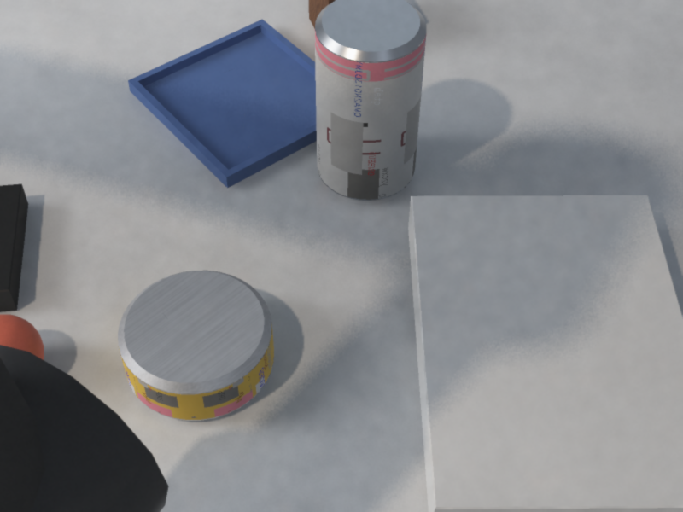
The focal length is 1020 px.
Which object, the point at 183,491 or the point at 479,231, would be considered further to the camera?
the point at 479,231

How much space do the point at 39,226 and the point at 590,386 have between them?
35.7 cm

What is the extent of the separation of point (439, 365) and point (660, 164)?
25.3cm

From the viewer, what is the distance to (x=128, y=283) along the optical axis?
0.624m

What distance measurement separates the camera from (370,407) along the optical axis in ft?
1.859

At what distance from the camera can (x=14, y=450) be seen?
1.078ft

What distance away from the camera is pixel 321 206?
66.7cm

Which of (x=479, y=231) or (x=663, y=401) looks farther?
(x=479, y=231)

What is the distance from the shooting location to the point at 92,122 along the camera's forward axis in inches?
28.34

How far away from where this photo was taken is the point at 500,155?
0.700 m

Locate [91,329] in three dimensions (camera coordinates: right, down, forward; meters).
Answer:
(-0.148, 0.044, 0.601)

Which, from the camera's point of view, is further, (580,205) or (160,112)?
(160,112)

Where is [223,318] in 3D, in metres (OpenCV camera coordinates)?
(-0.065, 0.035, 0.563)

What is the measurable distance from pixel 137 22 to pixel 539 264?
390 mm

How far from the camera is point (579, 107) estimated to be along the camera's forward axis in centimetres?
73.3

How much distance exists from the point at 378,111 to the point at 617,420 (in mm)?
225

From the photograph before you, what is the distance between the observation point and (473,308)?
573mm
